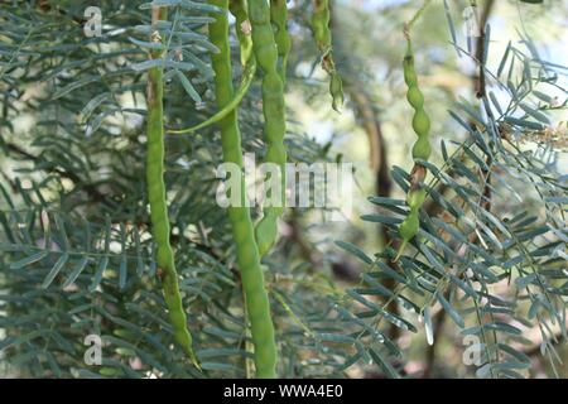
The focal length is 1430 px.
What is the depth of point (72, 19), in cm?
80.3
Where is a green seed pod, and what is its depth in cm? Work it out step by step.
Pixel: (159, 198)
Edges: (152, 9), (197, 365)
Size in the image = √((197 - 152)² + (365 - 9)²) = 359 px
True size ≈ 16.5 cm
Depth = focal length × true size / size in the image = 1430 × 16.5 / 359 = 65.7 cm
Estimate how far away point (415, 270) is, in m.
0.659
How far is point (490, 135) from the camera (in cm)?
67.0
